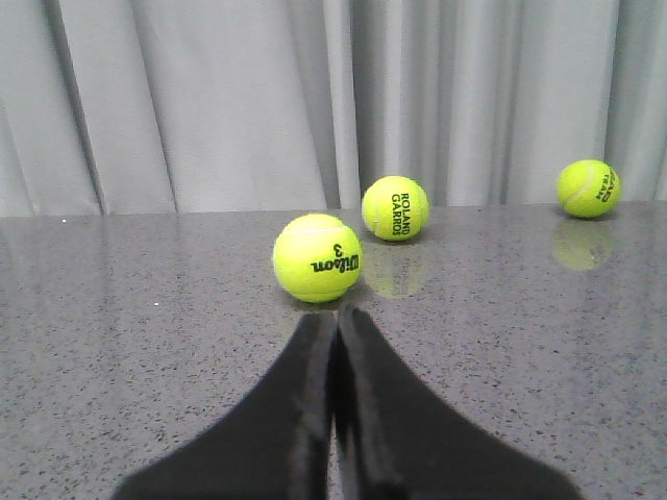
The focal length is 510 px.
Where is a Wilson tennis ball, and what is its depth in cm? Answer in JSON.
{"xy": [318, 255], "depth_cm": 36.4}
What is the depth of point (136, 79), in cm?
61.3
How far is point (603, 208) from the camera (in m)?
0.566
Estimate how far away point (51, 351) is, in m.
0.344
